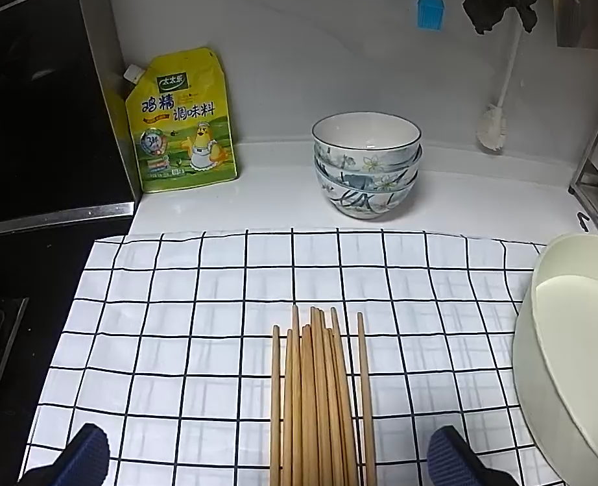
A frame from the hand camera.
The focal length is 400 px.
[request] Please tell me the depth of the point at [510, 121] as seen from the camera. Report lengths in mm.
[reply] about 496 mm
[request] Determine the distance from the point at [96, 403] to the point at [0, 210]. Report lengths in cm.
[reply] about 35.1 cm
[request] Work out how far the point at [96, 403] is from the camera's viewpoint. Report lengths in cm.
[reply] about 28.0 cm
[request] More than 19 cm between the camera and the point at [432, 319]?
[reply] yes
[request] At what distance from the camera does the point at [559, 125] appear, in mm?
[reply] about 494 mm
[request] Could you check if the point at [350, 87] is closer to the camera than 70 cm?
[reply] yes
